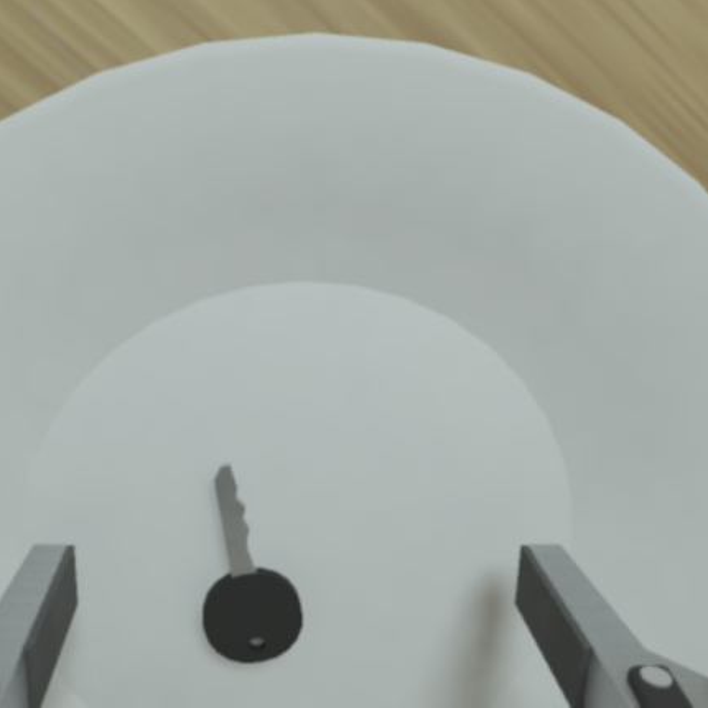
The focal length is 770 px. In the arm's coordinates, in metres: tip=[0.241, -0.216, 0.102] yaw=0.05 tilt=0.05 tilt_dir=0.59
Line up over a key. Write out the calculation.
Key: pixel (247, 593)
Where the gripper would land: (291, 538)
Offset right in the picture ≈ -0.010 m
Offset up in the picture ≈ -0.013 m
Picture right, in the arm's axes = (cos(yaw), sin(yaw)) = (cos(0.05), sin(0.05)) = (0.999, 0.050)
Picture up, in the arm's axes = (-sin(yaw), cos(yaw)) = (-0.050, 0.999)
Move = offset right × picture right + offset up × picture up = -0.010 × (0.999, 0.050) + (-0.013) × (-0.050, 0.999) = (-0.009, -0.013) m
New position = tip + move = (0.241, -0.216) + (-0.009, -0.013) = (0.232, -0.229) m
Distance to move = √((-0.009)² + (-0.013)²) = 0.016 m
Lined up already (within 0.02 m)? 0.016 < 0.02, so yes
